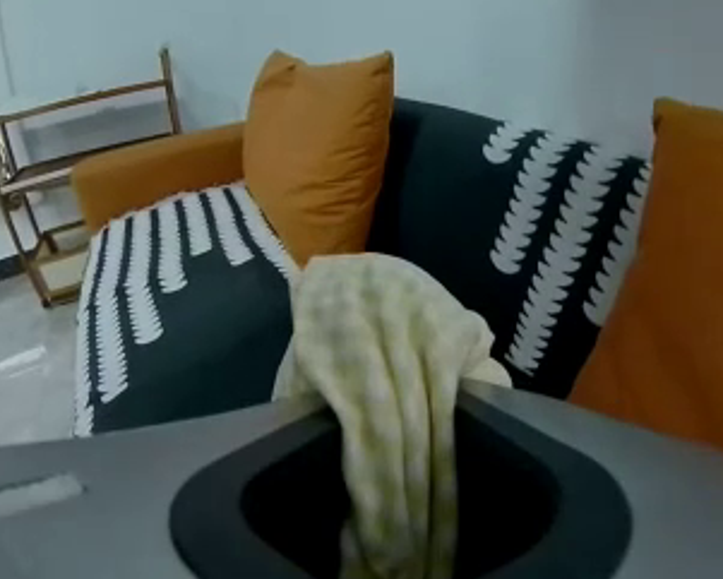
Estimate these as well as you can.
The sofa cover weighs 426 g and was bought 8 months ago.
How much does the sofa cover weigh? 426 g
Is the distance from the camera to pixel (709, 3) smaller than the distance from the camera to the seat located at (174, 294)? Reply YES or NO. YES
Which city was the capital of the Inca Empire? Cusco was the capital of the Inca Empire.
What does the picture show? A pale yellow-green checked cloth hangs over a dark opening in a grey surface, in front of a sofa with orange pillows and a dark cover patterned in white, with a small wooden rack to the left.
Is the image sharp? No, it's a bit blurry.
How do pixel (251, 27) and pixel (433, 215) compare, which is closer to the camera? pixel (433, 215)
